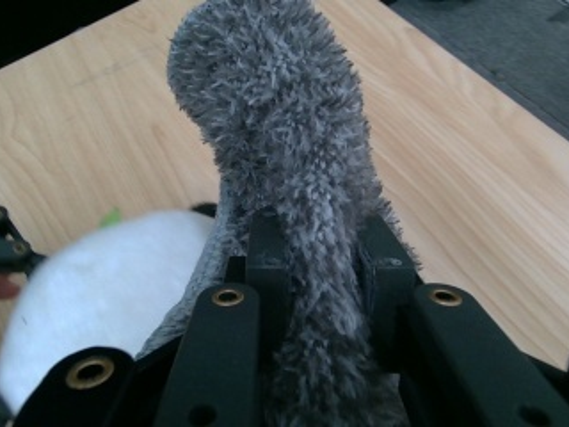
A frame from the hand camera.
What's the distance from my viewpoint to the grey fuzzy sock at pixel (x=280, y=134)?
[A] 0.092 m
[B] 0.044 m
[A]
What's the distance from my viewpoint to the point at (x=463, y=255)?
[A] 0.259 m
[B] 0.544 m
[A]
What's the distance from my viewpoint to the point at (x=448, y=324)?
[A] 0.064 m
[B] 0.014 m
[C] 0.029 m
[A]
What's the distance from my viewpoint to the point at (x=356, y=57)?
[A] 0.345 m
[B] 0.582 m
[A]
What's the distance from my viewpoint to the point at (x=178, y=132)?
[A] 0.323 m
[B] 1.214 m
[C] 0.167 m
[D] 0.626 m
[A]
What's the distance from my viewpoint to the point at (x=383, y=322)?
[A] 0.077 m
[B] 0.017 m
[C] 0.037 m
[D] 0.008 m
[A]
